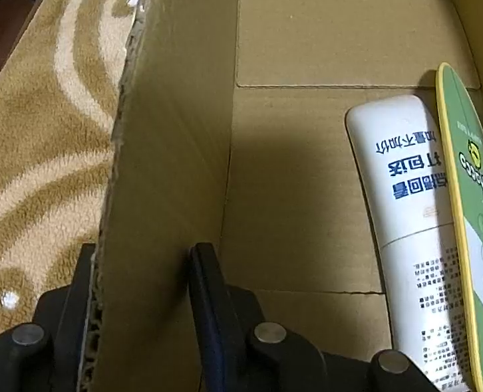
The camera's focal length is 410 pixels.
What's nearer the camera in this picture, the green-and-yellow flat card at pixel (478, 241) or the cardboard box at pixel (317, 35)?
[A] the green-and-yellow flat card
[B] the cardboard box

A

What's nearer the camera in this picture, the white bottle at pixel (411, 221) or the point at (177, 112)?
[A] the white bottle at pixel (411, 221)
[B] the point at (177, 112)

B

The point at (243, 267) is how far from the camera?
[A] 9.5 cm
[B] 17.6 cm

B

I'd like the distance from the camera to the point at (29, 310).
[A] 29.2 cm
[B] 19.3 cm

B

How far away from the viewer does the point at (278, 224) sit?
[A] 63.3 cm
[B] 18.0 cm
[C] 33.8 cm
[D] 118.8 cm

B

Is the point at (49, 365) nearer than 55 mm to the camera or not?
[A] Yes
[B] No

B

